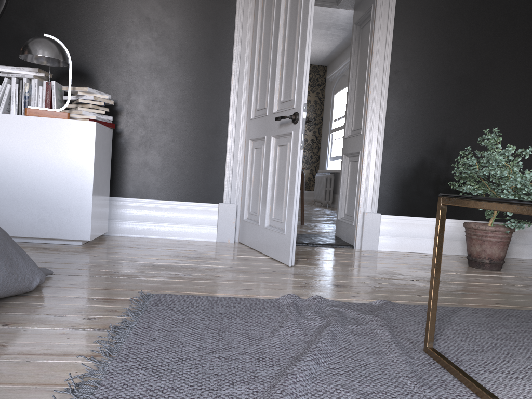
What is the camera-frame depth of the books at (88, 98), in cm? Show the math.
Edge pixels: (63, 97), (113, 101)
Actual span parallel to the image plane ≈ 39.7 cm
Span in the image = √((113 − 63)² + (101 − 97)²) = 50 px
Focal length ≈ 460 px
Depth = focal length × actual span ÷ span in the image = 460 × 39.7 ÷ 50 = 365.2 cm
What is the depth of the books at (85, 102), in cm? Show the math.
Edge pixels: (71, 100), (104, 103)
Actual span parallel to the image plane ≈ 26.1 cm
Span in the image = √((104 − 71)² + (103 − 100)²) = 33 px
Depth = focal length × actual span ÷ span in the image = 460 × 26.1 ÷ 33 = 363.8 cm
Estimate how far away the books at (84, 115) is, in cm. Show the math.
Edge pixels: (63, 111), (112, 117)
Actual span parallel to the image plane ≈ 38.6 cm
Span in the image = √((112 − 63)² + (117 − 111)²) = 49 px
Depth = focal length × actual span ÷ span in the image = 460 × 38.6 ÷ 49 = 362.4 cm
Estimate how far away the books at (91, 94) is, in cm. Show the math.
Edge pixels: (71, 93), (110, 96)
Actual span parallel to the image plane ≈ 30.8 cm
Span in the image = √((110 − 71)² + (96 − 93)²) = 39 px
Depth = focal length × actual span ÷ span in the image = 460 × 30.8 ÷ 39 = 363.3 cm
